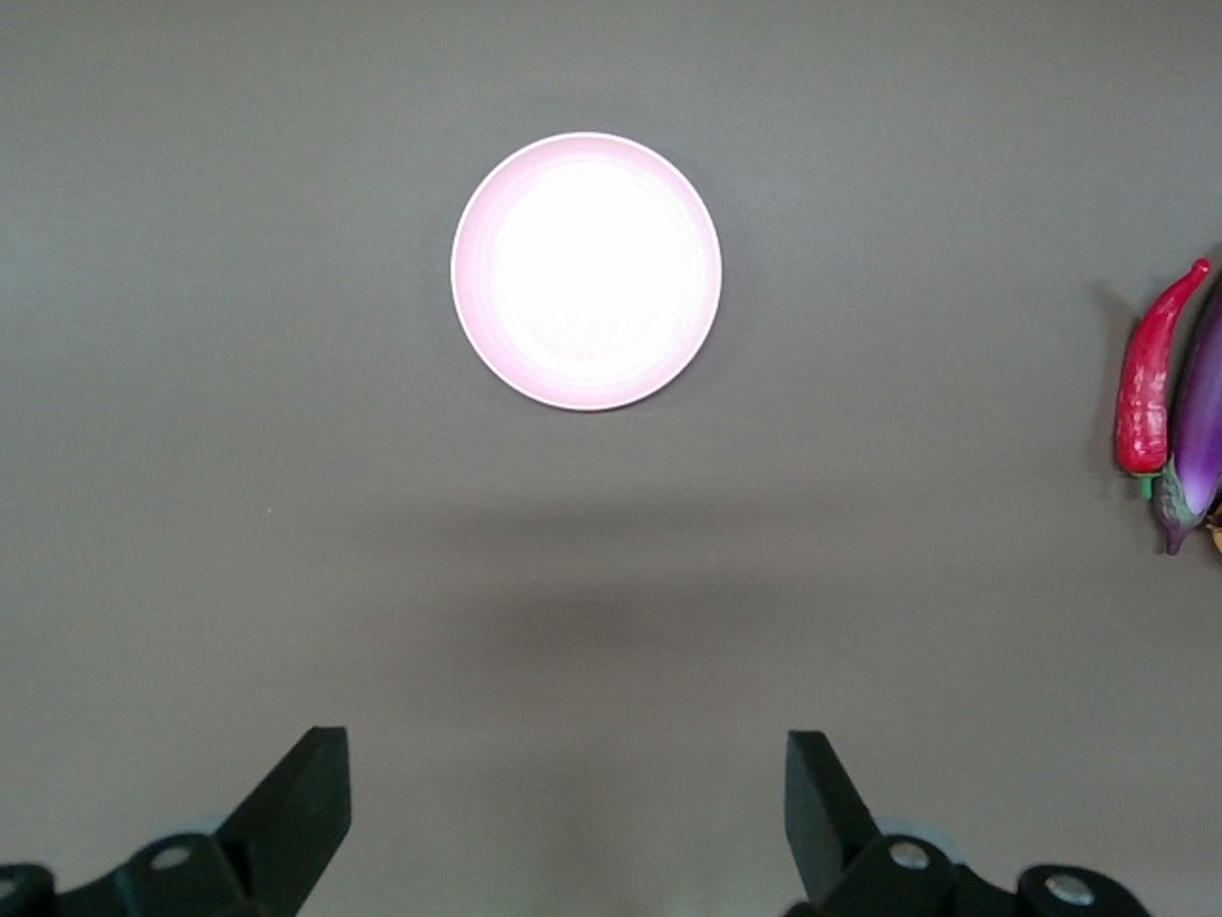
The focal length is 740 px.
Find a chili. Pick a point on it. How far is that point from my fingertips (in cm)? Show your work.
Where the fingertips would meet: pixel (570, 746), depth ≈ 16.4 cm
Chili: pixel (1150, 373), depth ≈ 54.5 cm
Ahead = object depth - fingertip depth = 54.5 - 16.4 = 38.1 cm
Right of the fingertips ≈ 40.7 cm
Down from the fingertips ≈ -13.2 cm
Distance = sqrt(ahead^2 + right^2 + down^2) = sqrt(38.1^2 + 40.7^2 + (-13.2)^2) = 57.3 cm
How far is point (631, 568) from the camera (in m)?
0.604
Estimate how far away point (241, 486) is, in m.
0.599
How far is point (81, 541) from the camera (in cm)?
61.0
